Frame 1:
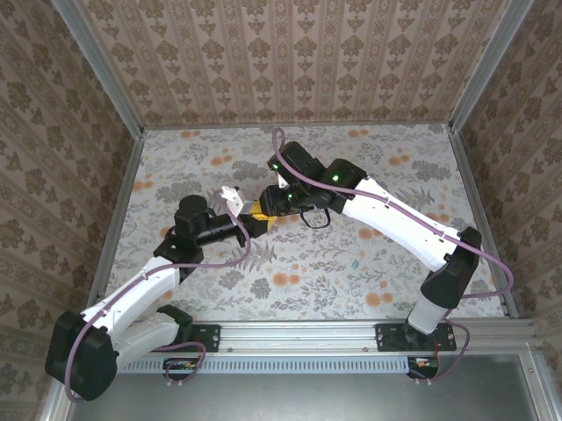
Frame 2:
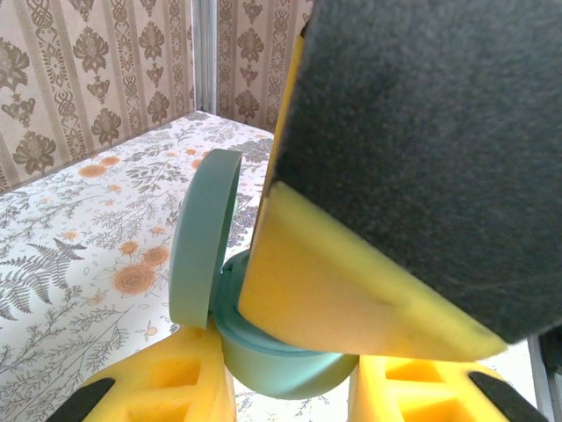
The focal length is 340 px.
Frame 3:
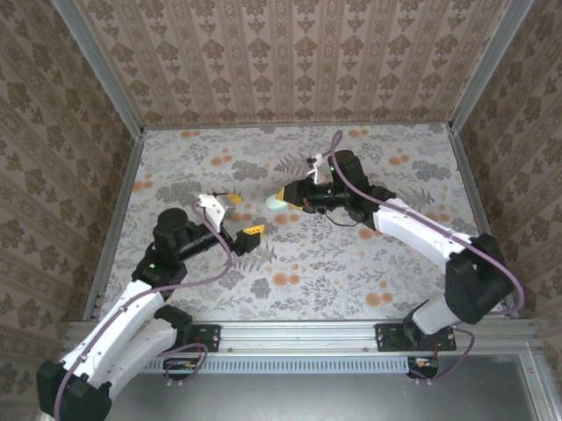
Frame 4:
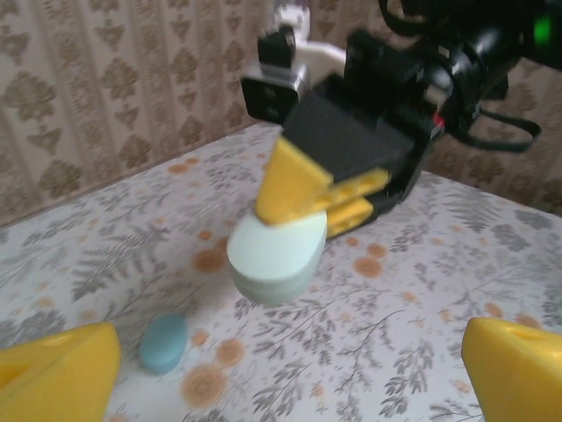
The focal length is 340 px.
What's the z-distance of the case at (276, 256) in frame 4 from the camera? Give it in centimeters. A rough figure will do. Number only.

15

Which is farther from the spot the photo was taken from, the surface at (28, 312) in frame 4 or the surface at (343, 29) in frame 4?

surface at (343, 29) in frame 4

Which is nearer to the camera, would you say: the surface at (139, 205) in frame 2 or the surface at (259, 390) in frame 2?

surface at (259, 390) in frame 2

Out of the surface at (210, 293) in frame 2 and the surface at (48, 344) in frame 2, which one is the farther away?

surface at (48, 344) in frame 2

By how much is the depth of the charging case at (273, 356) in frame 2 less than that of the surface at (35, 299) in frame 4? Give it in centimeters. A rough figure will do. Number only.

33

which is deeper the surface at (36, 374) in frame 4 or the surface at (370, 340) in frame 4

surface at (370, 340) in frame 4

